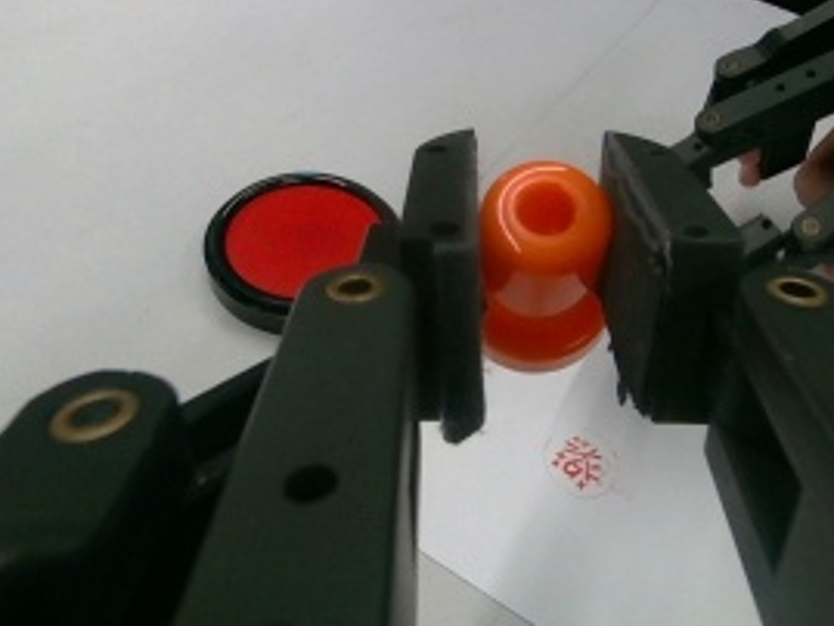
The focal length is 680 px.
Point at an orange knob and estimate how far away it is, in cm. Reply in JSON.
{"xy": [544, 212], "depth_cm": 9.8}
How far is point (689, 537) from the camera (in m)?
0.20
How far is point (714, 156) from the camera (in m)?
0.21
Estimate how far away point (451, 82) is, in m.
0.34
